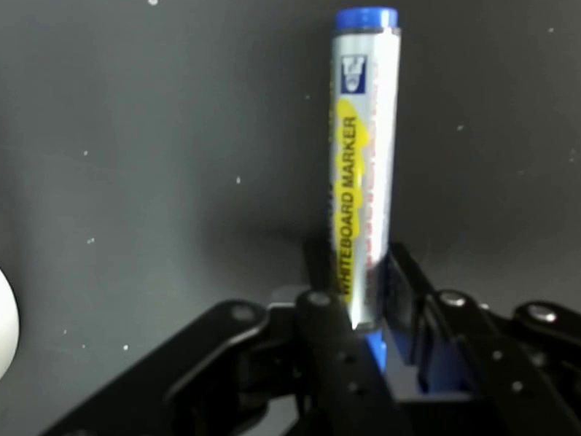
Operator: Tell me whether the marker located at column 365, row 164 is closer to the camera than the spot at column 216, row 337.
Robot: no
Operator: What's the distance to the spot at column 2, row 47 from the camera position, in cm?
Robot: 16.3 cm
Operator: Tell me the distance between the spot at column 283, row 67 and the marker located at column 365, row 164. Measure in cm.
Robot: 4.1 cm
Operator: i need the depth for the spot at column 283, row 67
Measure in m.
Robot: 0.163 m
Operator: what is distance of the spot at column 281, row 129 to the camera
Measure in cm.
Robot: 16.7 cm
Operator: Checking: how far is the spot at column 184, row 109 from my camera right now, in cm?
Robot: 16.6 cm
